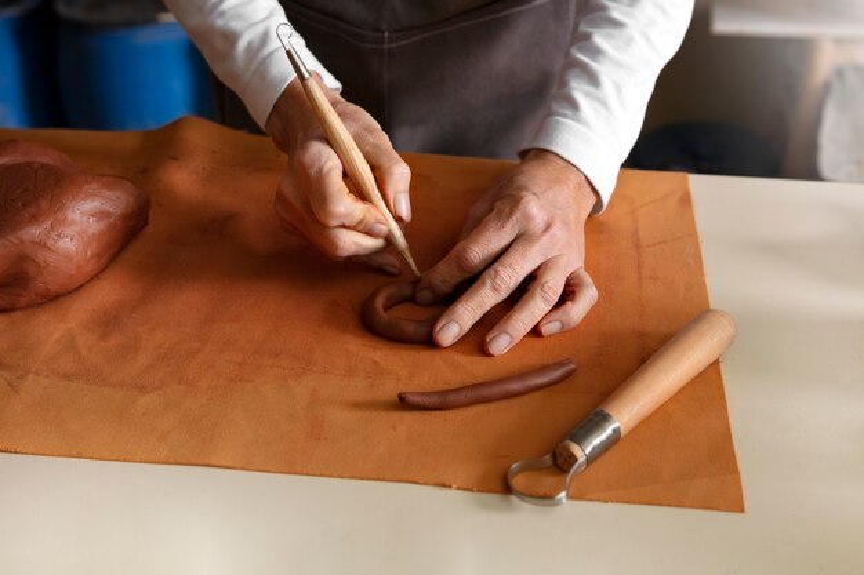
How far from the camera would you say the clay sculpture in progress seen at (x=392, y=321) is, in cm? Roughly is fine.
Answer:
94 cm
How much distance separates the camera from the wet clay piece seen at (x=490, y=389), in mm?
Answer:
896 mm
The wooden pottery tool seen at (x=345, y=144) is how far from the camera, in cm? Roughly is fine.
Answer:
95 cm
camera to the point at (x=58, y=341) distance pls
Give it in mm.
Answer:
948 mm
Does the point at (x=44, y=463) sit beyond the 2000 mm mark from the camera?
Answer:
No
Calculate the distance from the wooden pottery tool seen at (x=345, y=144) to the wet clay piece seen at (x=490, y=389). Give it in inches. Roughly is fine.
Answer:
7 in
